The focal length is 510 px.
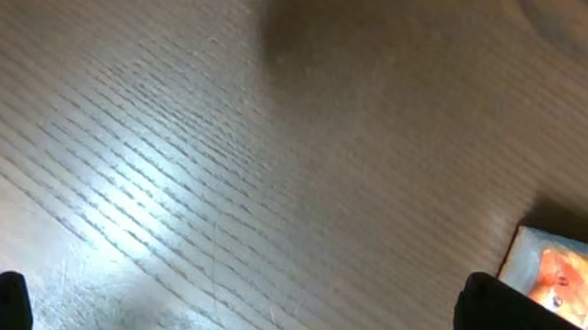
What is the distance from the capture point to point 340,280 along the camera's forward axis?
0.236 m

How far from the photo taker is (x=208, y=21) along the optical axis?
0.666ft

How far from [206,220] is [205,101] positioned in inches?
2.09

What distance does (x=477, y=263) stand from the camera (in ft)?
0.775

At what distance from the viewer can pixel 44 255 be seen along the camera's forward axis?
22.7cm

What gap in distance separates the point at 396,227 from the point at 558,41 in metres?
0.100

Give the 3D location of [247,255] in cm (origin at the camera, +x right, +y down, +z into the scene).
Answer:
(-2.1, 4.0, 23.1)

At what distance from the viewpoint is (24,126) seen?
21.1 centimetres

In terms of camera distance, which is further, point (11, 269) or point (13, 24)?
point (11, 269)

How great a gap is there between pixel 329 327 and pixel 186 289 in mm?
67

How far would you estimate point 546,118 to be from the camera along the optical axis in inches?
8.70

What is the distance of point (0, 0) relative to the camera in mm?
196

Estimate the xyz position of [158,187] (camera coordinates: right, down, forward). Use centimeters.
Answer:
(-6.0, 1.0, 22.1)

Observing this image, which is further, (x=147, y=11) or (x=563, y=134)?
(x=563, y=134)

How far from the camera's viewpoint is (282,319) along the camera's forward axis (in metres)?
0.240

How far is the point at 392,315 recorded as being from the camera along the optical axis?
9.50 inches

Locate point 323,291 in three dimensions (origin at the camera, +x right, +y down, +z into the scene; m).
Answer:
(0.012, 0.056, 0.237)

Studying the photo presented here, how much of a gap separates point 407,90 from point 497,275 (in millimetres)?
92

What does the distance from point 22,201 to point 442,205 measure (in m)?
0.185

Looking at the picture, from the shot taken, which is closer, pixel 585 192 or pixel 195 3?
pixel 195 3

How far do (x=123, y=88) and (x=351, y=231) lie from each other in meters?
0.116
